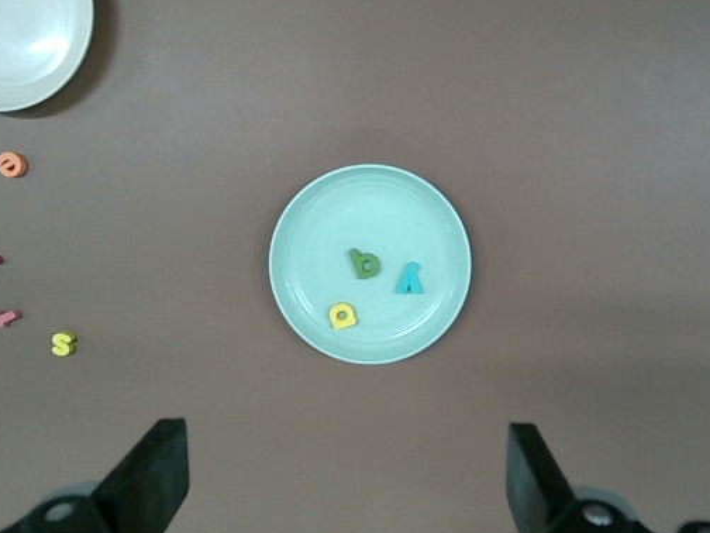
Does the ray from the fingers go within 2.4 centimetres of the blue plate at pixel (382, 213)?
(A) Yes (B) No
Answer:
B
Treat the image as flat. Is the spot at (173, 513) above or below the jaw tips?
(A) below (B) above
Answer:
A
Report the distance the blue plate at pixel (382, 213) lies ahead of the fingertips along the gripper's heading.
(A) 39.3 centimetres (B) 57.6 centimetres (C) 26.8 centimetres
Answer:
A
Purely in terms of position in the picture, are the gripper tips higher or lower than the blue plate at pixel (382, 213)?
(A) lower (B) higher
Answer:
A
